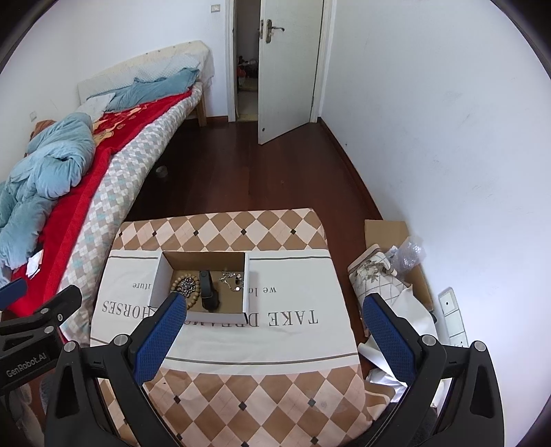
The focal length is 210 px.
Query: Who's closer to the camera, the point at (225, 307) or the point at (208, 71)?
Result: the point at (225, 307)
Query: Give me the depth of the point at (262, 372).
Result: 32.0 centimeters
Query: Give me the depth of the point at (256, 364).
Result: 32.9 centimeters
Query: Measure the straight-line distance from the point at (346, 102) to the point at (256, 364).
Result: 172.3 centimeters
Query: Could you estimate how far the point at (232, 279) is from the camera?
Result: 43.3 centimeters
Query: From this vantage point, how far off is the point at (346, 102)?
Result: 134.9 centimeters
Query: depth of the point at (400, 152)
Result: 85.3 centimeters
